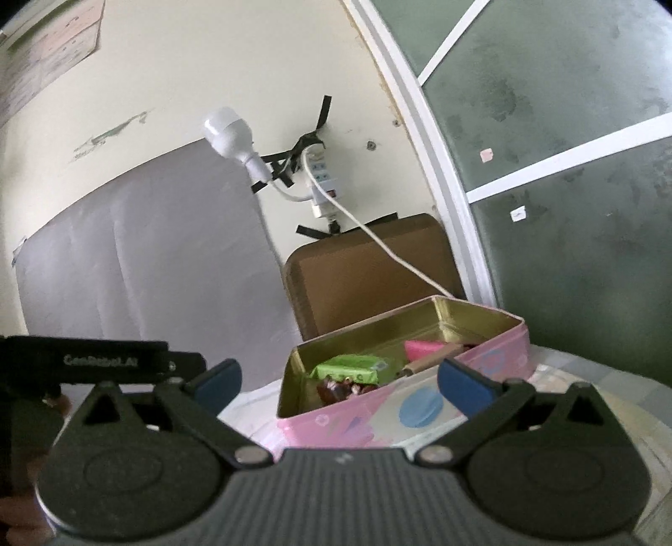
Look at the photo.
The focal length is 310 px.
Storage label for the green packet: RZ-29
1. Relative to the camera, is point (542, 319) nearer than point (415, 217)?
yep
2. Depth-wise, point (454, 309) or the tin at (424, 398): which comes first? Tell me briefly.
Between point (454, 309) and the tin at (424, 398), the lens is nearest to the tin at (424, 398).
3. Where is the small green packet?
inside the pink tin
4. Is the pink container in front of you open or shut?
It is open, with no lid on it.
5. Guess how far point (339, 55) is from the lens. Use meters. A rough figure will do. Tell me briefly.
Seen from the camera, point (339, 55) lies at a depth of 0.63 meters.
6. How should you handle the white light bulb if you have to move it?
Hold it gently without squeezing, and avoid tugging on its cord.
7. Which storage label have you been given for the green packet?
The green packet's storage label is RZ-29.
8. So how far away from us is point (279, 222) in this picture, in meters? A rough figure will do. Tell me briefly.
In this image, the depth of point (279, 222) is roughly 0.63 meters.
